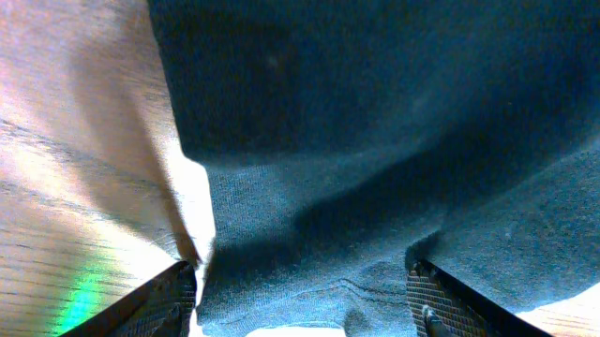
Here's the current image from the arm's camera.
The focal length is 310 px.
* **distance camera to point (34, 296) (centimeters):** 9.8
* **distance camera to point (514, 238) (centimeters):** 9.9
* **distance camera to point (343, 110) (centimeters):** 6.7
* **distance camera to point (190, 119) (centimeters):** 6.6
